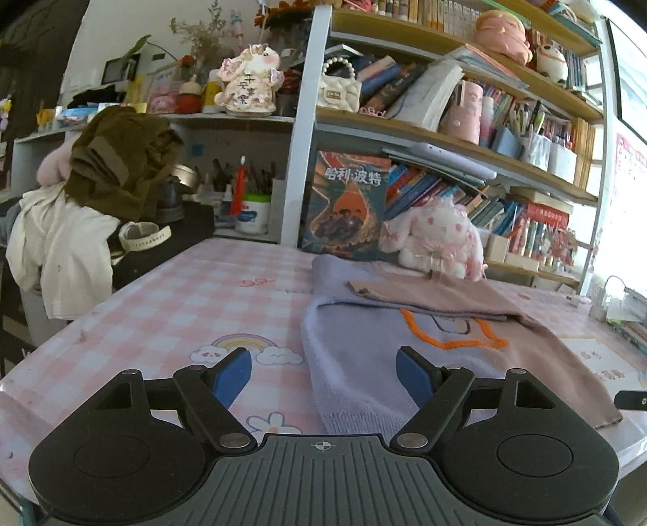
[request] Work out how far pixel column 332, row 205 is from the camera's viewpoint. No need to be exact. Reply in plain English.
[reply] Along the camera's viewing axis, pixel column 332, row 205 is 66 cm out.
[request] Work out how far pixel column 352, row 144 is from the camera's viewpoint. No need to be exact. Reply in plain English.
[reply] Along the camera's viewing axis, pixel column 352, row 144 is 83 cm out.
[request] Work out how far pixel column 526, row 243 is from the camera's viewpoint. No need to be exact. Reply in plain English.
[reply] Along the camera's viewing axis, pixel column 526, row 243 is 76 cm out.
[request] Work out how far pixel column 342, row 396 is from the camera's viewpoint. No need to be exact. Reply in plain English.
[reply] Along the camera's viewing axis, pixel column 342, row 396 is 22 cm out.
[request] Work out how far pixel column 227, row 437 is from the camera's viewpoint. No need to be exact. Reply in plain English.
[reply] Along the camera's viewing axis, pixel column 227, row 437 is 6 cm out.
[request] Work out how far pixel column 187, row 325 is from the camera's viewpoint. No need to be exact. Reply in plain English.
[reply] Along the camera's viewing axis, pixel column 187, row 325 is 30 cm out.
